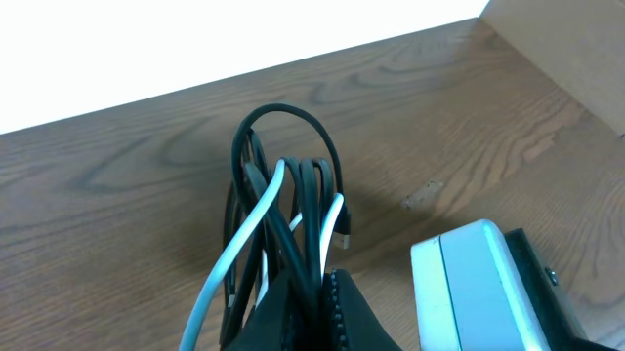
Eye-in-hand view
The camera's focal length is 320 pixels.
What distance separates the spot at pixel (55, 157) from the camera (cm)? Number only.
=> 36.8
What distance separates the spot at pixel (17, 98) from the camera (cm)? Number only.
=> 35.1
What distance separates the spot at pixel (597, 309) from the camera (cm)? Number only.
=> 41.8
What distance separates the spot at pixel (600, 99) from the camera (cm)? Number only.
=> 64.1
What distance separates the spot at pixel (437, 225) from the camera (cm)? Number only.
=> 43.5
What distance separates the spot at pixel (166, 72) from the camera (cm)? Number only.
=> 42.8
